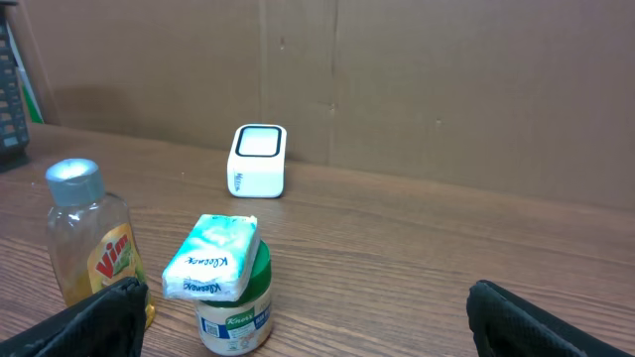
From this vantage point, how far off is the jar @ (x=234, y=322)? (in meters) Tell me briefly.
The camera sees the jar @ (x=234, y=322) at a depth of 0.250 m.
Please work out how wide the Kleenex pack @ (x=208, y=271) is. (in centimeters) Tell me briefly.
A gripper closing on the Kleenex pack @ (x=208, y=271) needs an opening of about 5.5 cm.
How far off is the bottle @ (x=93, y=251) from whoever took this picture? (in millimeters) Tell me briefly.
Looking through the camera, the bottle @ (x=93, y=251) is about 237 mm away.
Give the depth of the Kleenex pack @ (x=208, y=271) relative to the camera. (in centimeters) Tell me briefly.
From where the picture was taken, the Kleenex pack @ (x=208, y=271) is about 21.1 cm away.
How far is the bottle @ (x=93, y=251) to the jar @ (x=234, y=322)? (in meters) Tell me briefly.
The jar @ (x=234, y=322) lies at a distance from the bottle @ (x=93, y=251) of about 0.118 m.
